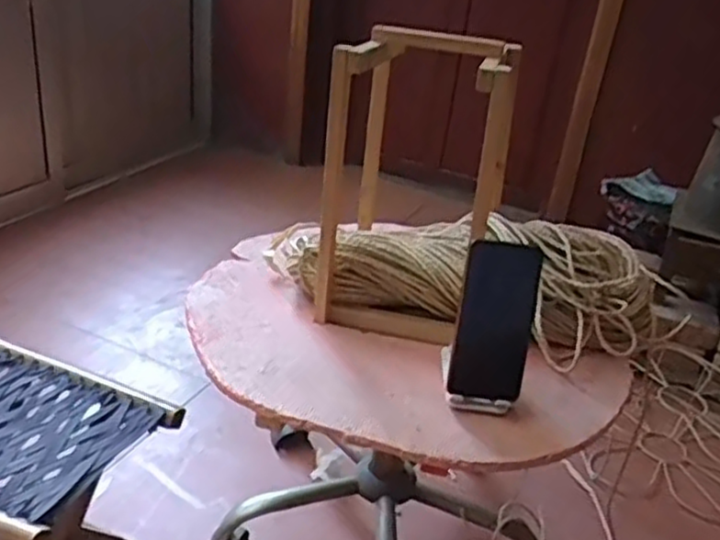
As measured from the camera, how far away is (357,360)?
825mm

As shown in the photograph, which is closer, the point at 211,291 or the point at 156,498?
the point at 211,291

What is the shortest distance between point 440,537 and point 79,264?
1.130 m

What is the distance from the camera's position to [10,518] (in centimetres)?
70.0

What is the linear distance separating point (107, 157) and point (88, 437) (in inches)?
52.71

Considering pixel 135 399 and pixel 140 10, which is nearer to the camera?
pixel 135 399

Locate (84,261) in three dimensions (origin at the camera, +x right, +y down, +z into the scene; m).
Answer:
(-0.667, -0.021, 1.784)

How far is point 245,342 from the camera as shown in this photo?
0.832 m

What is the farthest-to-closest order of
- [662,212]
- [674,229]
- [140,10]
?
[140,10] → [662,212] → [674,229]

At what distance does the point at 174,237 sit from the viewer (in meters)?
1.895

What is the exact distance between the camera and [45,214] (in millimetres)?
1959

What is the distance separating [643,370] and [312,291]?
30.37 inches

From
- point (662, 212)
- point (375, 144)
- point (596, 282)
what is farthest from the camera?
point (662, 212)

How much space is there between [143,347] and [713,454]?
1.069 m

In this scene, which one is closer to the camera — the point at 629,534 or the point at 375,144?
the point at 375,144

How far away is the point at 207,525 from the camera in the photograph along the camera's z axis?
1092 millimetres

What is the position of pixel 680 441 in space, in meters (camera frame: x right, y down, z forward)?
(0.582, 0.311, 1.336)

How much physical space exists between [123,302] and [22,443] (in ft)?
2.756

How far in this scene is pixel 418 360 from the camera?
0.826 meters

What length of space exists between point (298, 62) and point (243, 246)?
44.07 inches

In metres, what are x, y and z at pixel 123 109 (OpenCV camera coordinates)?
(-0.637, -0.432, 1.981)

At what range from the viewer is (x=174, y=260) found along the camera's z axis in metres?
1.789

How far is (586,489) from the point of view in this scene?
1.234 meters
